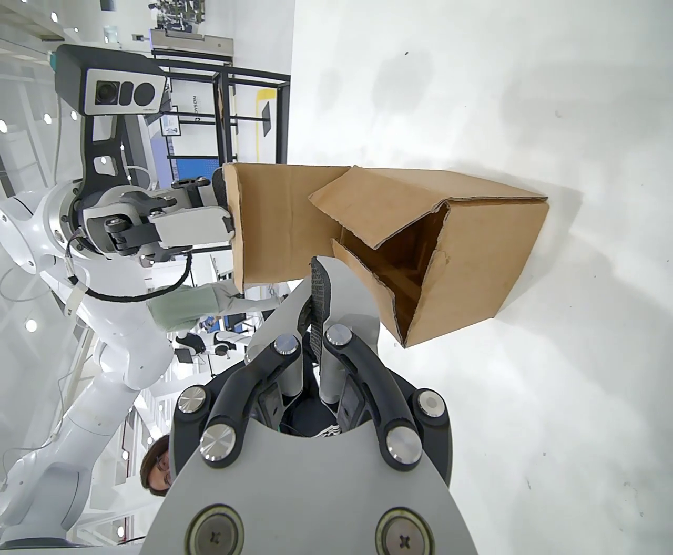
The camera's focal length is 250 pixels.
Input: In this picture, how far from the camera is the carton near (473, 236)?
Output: 4.7 in
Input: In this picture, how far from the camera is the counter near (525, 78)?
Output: 5.0 in
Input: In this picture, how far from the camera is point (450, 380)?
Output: 8.4 in
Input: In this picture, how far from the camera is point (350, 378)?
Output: 2.9 in
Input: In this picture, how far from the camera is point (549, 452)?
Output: 5.6 in
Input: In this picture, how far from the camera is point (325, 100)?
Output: 12.9 in
